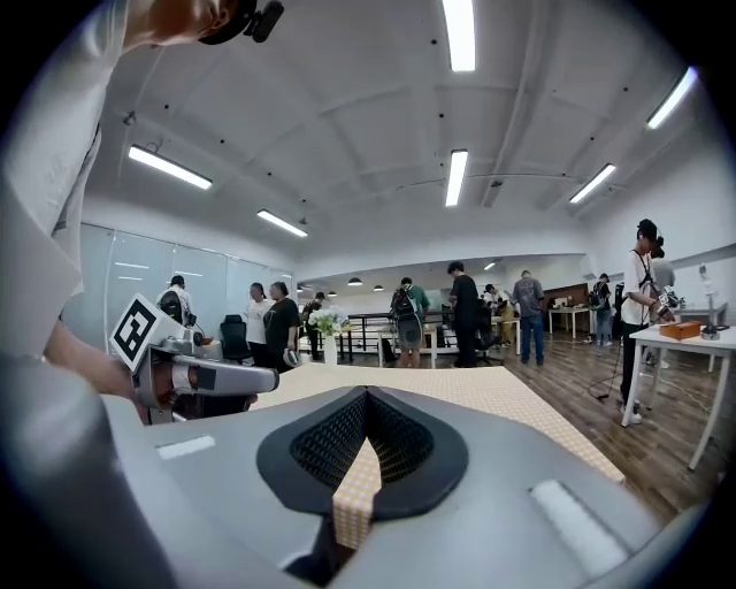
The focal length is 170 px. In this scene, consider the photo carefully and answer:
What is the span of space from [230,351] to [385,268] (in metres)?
3.768

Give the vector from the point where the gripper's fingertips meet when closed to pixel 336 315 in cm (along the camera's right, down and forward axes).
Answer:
(-17.0, 5.1, 83.3)

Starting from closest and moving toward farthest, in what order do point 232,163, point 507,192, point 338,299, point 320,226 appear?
point 232,163 → point 507,192 → point 320,226 → point 338,299

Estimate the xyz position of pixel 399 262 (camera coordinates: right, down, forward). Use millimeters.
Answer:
(733, -806, 4017)

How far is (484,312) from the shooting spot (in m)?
2.387

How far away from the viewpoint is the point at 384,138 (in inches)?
83.35

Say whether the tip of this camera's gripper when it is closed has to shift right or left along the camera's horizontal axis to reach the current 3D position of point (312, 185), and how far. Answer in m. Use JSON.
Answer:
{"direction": "left", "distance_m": 1.131}

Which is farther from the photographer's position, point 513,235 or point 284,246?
point 284,246

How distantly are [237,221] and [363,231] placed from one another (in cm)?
302.3

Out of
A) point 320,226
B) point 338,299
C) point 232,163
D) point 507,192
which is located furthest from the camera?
point 338,299

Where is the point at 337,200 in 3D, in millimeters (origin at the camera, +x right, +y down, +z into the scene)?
(-711, -2207, 3649)

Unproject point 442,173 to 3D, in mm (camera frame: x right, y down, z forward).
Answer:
(1399, -2358, 2749)

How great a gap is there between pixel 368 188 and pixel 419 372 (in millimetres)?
3642

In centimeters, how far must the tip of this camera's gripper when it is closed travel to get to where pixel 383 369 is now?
91.8

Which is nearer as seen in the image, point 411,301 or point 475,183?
point 411,301

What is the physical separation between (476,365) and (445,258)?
7.649ft

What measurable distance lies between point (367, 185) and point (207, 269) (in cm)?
353.5

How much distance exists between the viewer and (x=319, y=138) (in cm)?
203.4

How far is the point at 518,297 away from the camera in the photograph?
241.2 centimetres

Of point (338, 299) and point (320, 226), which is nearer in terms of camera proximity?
point (320, 226)

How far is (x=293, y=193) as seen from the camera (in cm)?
323.0

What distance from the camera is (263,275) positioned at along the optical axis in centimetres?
380.6

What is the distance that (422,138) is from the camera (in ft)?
6.698

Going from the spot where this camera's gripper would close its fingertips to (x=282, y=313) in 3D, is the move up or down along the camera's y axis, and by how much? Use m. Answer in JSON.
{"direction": "down", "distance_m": 0.157}

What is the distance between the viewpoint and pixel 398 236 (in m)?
4.045

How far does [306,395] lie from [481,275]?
22.558 ft

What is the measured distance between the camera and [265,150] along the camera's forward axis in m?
2.008
